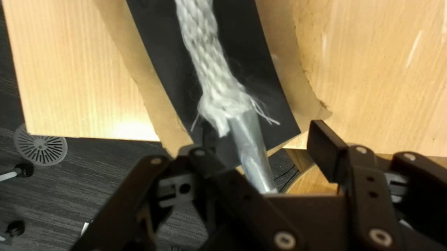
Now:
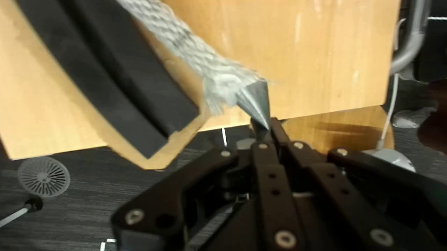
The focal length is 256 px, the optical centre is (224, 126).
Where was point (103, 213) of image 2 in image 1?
[93, 194]
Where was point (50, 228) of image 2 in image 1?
[35, 197]
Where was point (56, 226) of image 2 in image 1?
[42, 197]
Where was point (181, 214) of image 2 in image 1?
on the gripper
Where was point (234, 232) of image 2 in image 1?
on the gripper
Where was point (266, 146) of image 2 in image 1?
on the gripper
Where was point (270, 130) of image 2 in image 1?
on the gripper
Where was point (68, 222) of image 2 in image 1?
[55, 195]
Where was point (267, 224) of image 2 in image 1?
on the gripper
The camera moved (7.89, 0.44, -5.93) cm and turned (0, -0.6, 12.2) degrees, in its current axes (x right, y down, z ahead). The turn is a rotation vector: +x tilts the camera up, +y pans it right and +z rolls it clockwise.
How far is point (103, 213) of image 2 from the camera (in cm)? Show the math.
Same point in image 1: (93, 194)
Lens distortion: small
Without the rotation = (93, 194) rotated by (0, 0.6, -12.2) degrees = (114, 219)
Shift in x = 114 − 103 = 11 px
Pixels from centre = 114 − 224 = -110 px
Depth = (focal length × move right − pixels from centre × move ahead) ÷ shift = (256 × 7.89 − (-110) × (-5.93)) ÷ 11 = (2019.84 − 652.3) ÷ 11 = 1367.54 ÷ 11 = 124.3 cm
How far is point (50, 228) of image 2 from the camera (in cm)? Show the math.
Same point in image 1: (35, 197)
Lens distortion: small
Without the rotation = (35, 197) rotated by (0, 0.6, -12.2) degrees = (58, 234)
Shift in x = 58 − 50 = 8 px, too small to triangulate
Estimated depth ≈ 123.1 cm
